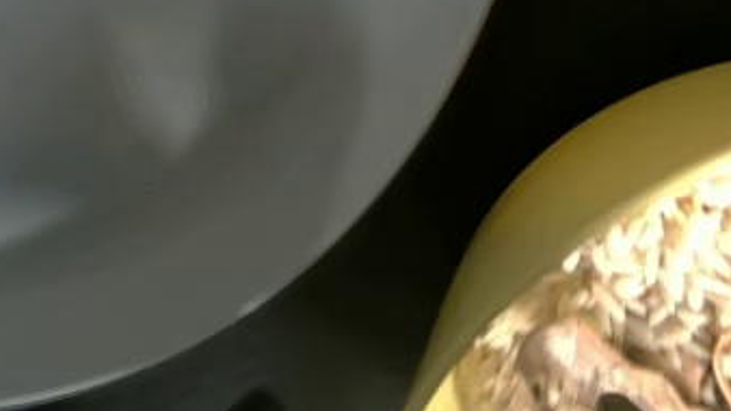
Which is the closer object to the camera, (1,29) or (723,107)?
(723,107)

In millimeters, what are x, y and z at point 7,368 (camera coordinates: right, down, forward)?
(-54, 25, 114)

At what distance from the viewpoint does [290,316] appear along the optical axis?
127 mm

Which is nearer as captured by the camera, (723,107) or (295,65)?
(723,107)

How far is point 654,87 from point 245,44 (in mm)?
59

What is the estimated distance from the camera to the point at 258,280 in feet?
0.325

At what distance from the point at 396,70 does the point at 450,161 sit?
0.093ft

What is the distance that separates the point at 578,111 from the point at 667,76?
0.047ft

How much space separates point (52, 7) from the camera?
0.337ft

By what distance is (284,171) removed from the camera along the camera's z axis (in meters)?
0.099

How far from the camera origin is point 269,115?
10.2 cm

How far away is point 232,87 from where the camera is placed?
0.105 metres

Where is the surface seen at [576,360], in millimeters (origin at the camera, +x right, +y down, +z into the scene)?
(31, 23, 103)

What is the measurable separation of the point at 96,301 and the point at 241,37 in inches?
1.83

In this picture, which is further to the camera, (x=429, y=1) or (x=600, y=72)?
(x=600, y=72)

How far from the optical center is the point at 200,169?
0.108 m

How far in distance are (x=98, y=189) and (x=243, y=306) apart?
3.4cm

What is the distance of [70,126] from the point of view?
111mm

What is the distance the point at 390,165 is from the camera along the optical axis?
0.087 metres

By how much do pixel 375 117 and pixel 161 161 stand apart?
4.0cm

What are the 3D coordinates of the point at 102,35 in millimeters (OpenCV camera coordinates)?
(-38, -25, 104)
